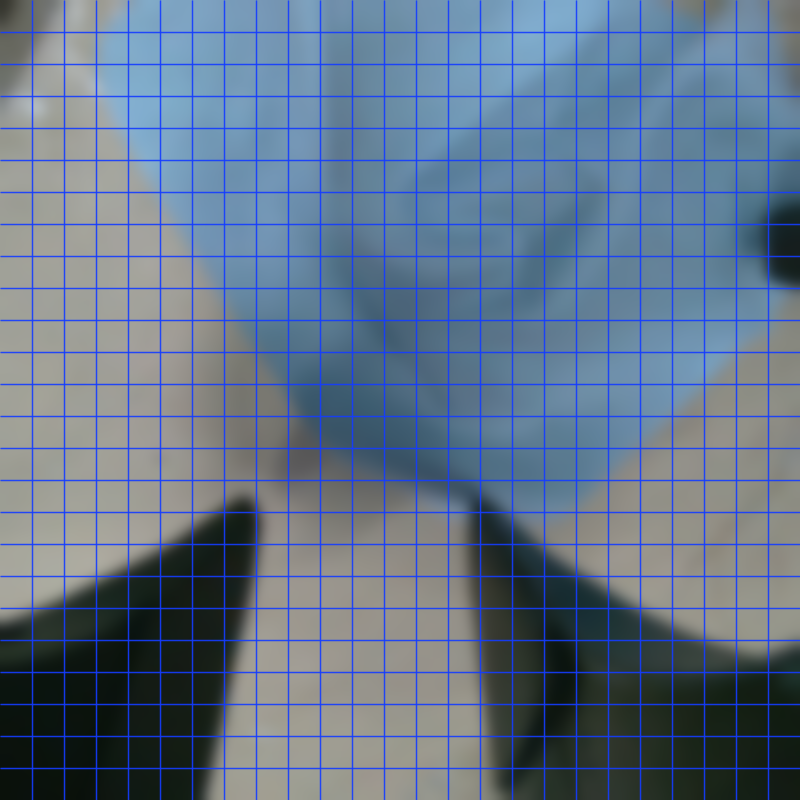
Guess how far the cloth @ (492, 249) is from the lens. 125 mm
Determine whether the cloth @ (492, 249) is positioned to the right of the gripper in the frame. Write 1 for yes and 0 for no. 1
